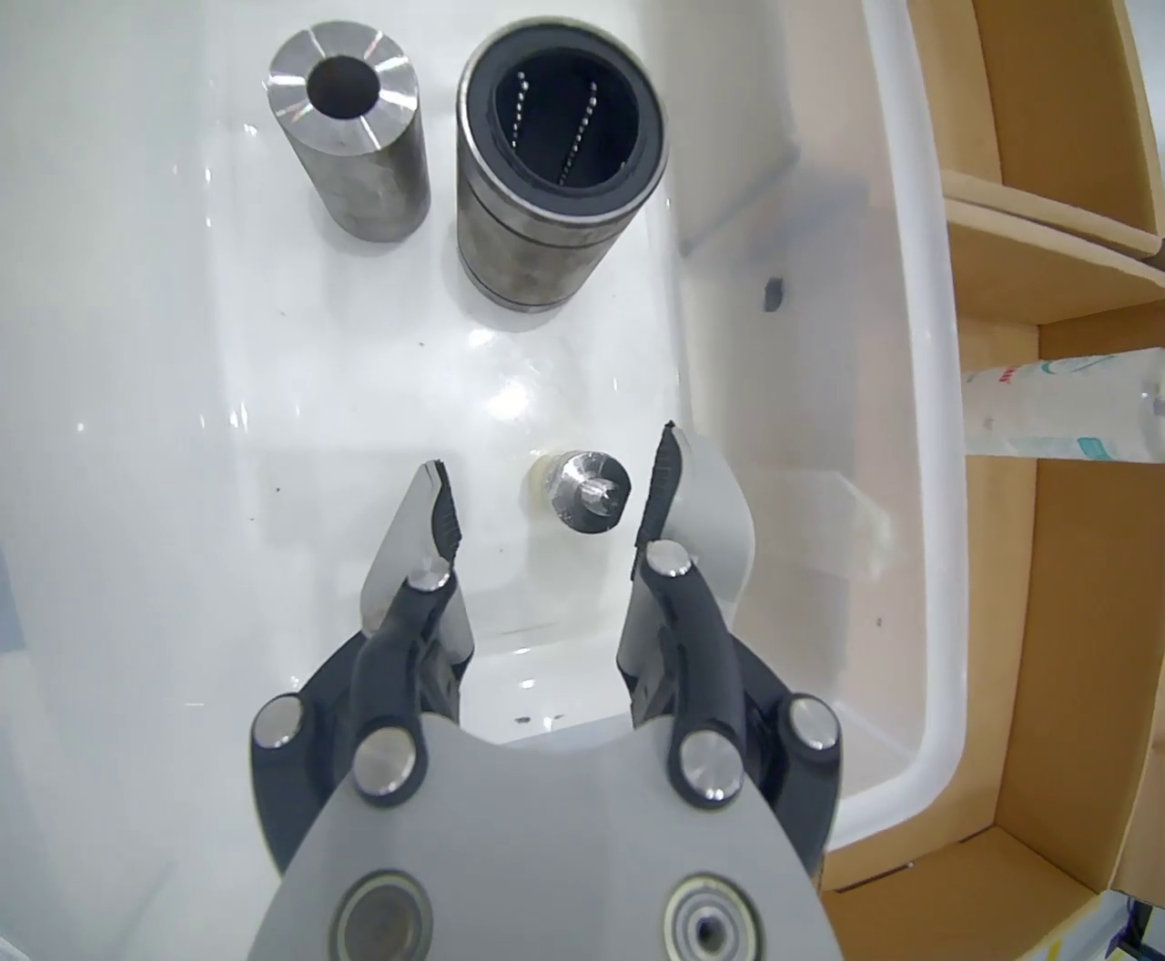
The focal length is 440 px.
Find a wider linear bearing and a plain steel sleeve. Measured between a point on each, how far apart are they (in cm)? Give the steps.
Wider linear bearing: at (555, 166), depth ≈ 13.0 cm
Plain steel sleeve: at (349, 136), depth ≈ 10.8 cm
Offset across the image ≈ 5.3 cm
Depth offset = 13.0 − 10.8 = 2.2 cm
Total distance = √(offset across the image² + depth offset²) = √(5.3² + 2.2²) = 5.7 cm
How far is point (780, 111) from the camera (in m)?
0.12
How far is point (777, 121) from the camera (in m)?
0.12
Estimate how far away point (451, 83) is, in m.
0.16
